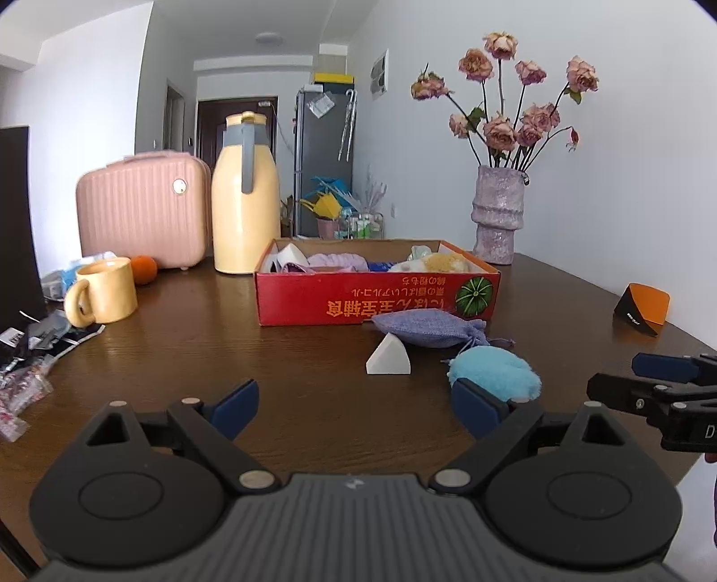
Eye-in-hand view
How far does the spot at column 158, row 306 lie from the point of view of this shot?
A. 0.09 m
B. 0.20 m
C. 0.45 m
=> C. 0.45 m
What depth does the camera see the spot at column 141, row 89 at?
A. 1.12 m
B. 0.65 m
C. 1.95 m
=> C. 1.95 m
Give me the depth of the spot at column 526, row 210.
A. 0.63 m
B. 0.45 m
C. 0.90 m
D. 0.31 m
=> C. 0.90 m
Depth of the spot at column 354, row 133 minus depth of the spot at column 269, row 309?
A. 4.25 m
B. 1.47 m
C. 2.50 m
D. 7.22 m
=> C. 2.50 m
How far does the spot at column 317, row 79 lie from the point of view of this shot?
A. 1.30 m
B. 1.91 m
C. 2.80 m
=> C. 2.80 m
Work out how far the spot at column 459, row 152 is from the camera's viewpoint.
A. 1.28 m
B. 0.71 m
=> A. 1.28 m
